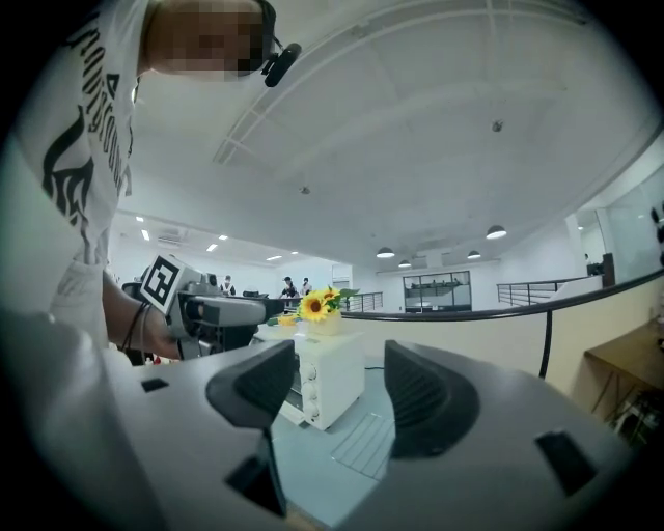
(1) How far into the scene is pixel (431, 210), counting from the camera? Tell me briefly.
Solution: 3.76 metres.
(2) Who's farther from the camera here, pixel (378, 330) or pixel (425, 157)? Tell me briefly.
Solution: Pixel (425, 157) is the more distant one.
(3) Is the distance from the camera to pixel (380, 236) smaller than the distance from the camera to pixel (272, 187)? Return a boolean.
Solution: false
(4) Tell me the distance between pixel (425, 157) and pixel (374, 166). Tell me briefly.
Solution: The distance is about 1.01 metres.
(5) I want to know how far pixel (380, 236) is from pixel (366, 162). Tell me briefly.
Solution: It's about 3.03 metres.
(6) Tell me the distance from the viewpoint to pixel (366, 162). Tell me briefly.
Solution: Roughly 2.66 metres from the viewpoint.
(7) depth of pixel (374, 166)
Tell me briefly.
Solution: Estimated at 2.74 metres.
